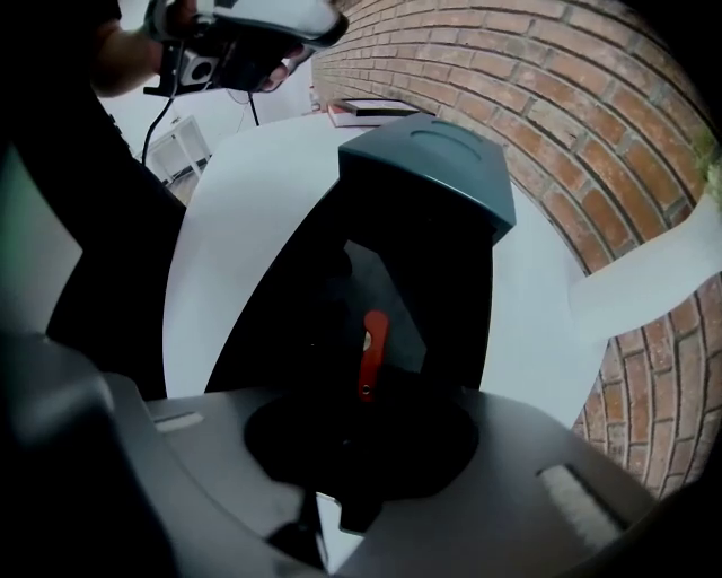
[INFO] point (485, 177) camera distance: 12.0 centimeters.
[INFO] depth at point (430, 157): 12.2 centimeters.
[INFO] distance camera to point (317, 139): 26.9 centimeters.
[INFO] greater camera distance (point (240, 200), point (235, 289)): Point (240, 200).
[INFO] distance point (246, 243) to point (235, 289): 5.2 centimeters.
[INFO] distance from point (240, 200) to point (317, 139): 20.8 centimeters.
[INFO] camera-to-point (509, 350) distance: 12.9 centimeters.
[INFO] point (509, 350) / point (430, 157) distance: 19.2 centimeters.
